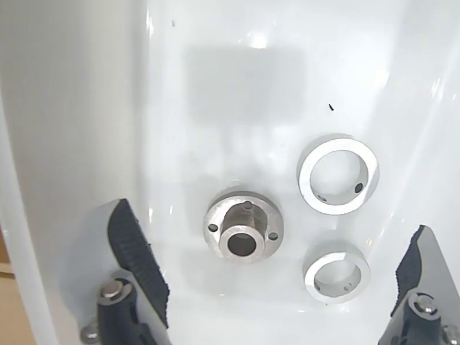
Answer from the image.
The true width of the flanged hub is 55 mm.
The distance between the lens and the flanged hub is 185 mm.
